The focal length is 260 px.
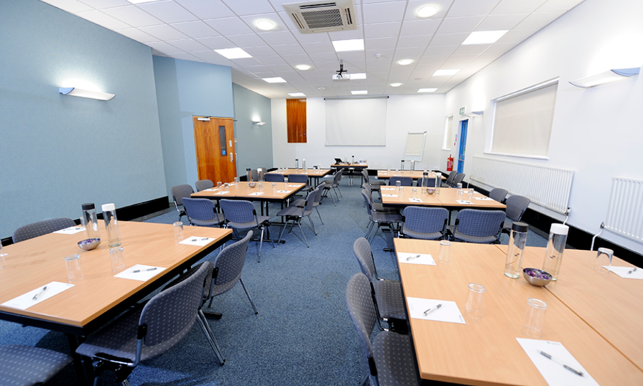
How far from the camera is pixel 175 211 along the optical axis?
592 cm

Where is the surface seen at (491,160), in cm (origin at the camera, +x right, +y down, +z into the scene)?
(410, -79, 623)

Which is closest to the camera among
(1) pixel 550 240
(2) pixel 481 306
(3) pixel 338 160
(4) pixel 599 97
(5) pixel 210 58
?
(2) pixel 481 306

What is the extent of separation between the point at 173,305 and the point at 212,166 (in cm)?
633

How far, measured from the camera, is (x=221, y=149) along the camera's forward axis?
7.26 meters

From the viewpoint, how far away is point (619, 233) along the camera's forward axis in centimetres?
297

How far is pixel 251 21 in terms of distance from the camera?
13.9ft

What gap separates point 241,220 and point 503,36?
573 centimetres

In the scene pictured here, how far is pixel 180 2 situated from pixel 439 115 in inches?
384

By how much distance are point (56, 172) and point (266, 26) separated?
4025mm

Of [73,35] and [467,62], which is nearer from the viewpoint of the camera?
[73,35]

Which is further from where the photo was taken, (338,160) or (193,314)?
(338,160)

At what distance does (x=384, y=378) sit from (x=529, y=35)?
6.33 meters

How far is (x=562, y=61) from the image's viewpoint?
3987mm

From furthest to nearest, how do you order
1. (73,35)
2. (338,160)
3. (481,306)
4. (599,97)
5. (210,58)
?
(338,160), (210,58), (73,35), (599,97), (481,306)

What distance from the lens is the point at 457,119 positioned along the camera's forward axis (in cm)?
890

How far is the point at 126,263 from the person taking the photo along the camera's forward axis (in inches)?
67.2

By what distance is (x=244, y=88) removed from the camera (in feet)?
31.3

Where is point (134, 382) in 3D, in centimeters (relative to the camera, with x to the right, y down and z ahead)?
(-123, 125, 170)

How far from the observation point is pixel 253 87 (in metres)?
9.63

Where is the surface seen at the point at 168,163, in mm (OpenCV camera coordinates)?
(-3828, -743, 6465)

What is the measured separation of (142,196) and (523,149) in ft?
25.8

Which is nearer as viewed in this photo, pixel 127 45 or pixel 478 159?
pixel 127 45
